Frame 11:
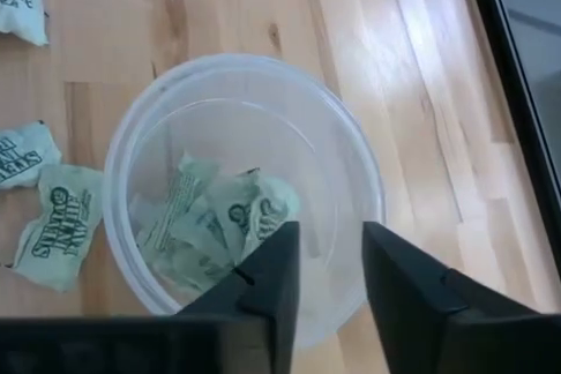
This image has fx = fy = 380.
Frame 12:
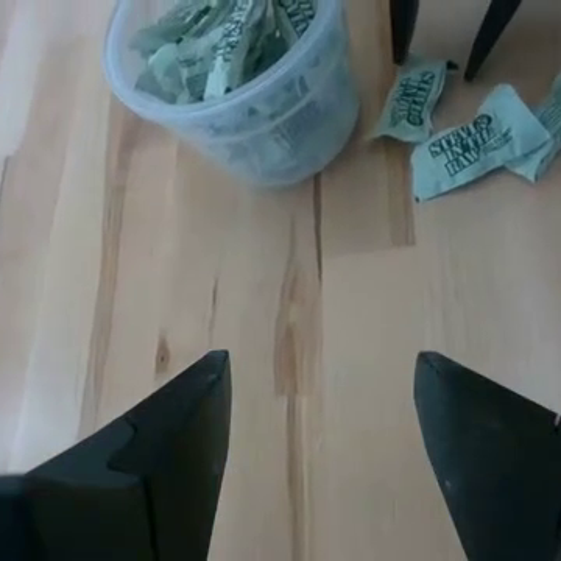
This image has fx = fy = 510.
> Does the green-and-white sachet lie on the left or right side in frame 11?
left
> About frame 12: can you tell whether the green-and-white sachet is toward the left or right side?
right
